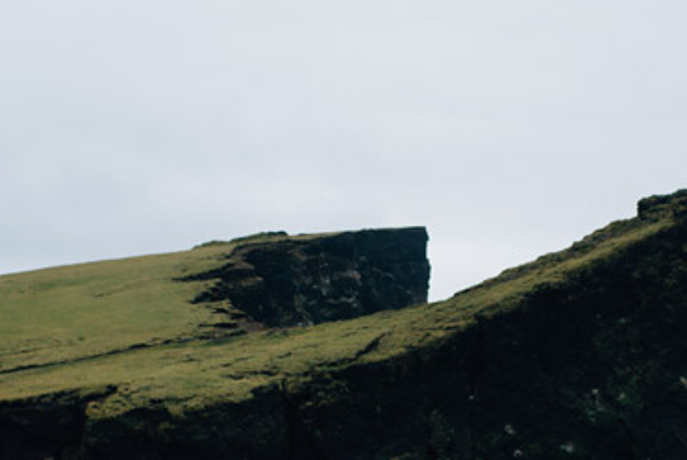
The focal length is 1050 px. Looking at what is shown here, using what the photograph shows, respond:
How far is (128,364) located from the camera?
45.0 meters

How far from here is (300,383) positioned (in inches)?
1512

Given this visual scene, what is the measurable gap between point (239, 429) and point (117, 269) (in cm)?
3821

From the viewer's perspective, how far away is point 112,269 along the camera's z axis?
73165mm

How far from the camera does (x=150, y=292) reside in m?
61.8

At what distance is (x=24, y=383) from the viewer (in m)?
42.2

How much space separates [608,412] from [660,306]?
16.3ft

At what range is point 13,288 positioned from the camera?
70.0 meters

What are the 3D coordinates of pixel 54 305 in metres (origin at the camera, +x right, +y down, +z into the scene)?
(-16.81, 4.45, 61.25)

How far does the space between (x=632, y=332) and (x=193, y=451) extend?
17.9 metres

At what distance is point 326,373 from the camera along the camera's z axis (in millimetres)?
38902

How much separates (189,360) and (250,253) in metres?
23.4

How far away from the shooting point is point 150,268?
233 feet

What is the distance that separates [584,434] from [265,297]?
2835 cm

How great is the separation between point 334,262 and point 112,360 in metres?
26.4

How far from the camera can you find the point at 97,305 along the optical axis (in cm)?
5956

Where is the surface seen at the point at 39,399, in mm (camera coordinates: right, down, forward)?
(-11333, 6363, 38940)

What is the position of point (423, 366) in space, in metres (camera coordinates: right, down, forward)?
(3.02, 5.19, 39.37)
